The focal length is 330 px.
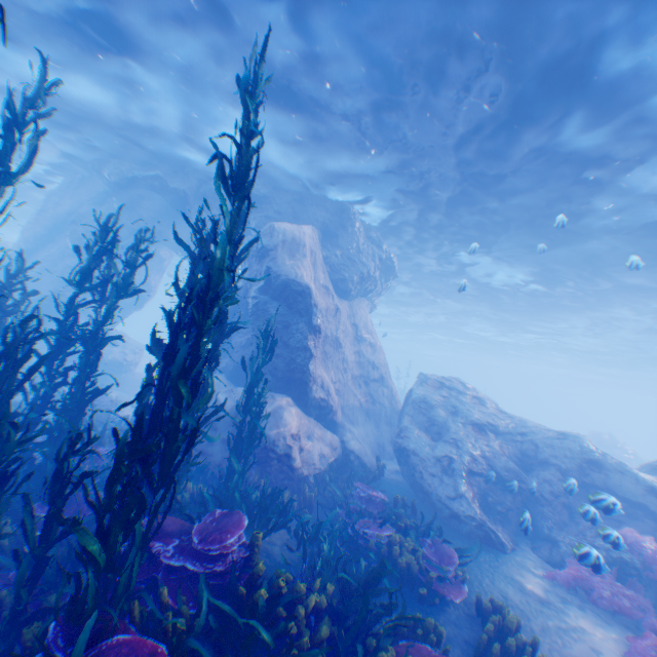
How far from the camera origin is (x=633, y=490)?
1042 centimetres

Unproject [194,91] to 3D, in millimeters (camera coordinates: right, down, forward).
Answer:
(-4601, -8126, 11281)

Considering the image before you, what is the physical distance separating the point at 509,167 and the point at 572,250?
730 centimetres

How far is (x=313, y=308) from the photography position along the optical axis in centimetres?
1125

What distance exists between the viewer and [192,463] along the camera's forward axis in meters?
4.53

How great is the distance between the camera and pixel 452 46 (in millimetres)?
7891

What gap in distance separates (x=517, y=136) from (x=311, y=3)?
6810mm

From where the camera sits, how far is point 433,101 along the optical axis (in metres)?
9.48

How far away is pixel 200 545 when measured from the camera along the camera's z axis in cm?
469

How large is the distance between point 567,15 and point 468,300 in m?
22.0

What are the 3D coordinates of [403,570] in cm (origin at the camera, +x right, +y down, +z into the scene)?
(155, 498, 677)

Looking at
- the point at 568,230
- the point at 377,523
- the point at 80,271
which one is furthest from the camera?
the point at 568,230

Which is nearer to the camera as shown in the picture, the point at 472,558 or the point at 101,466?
the point at 472,558

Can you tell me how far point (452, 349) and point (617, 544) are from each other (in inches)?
2088

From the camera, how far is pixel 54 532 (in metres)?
3.88

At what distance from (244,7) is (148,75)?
16.3 ft

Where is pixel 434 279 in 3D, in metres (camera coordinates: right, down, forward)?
(7.86, -3.61, 24.31)

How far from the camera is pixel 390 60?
8570 mm

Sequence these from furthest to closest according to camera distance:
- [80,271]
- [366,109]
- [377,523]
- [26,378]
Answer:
[366,109] → [377,523] → [80,271] → [26,378]

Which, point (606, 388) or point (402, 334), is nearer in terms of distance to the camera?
point (402, 334)

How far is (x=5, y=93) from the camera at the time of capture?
13.9 metres

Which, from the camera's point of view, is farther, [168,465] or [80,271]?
[80,271]

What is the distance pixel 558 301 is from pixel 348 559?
76.4ft
